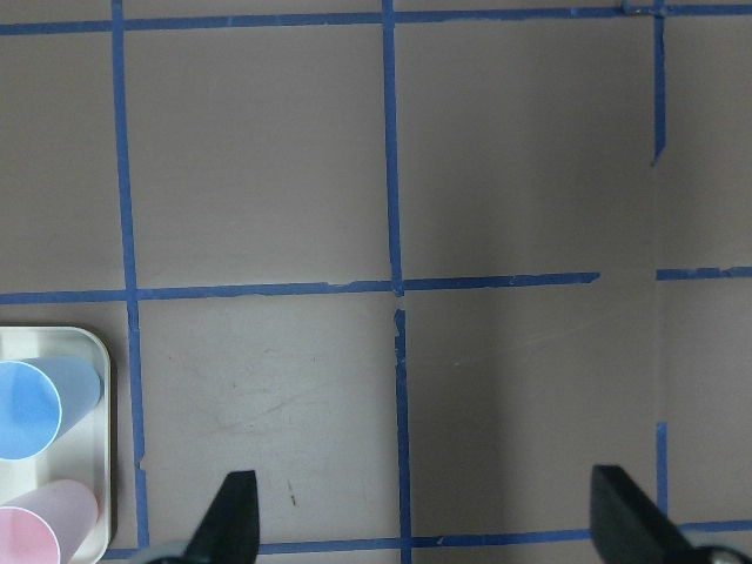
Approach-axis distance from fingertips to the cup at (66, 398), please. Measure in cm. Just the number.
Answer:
27.0
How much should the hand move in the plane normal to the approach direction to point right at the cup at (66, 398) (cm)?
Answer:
left: 26.4; down: 6.3
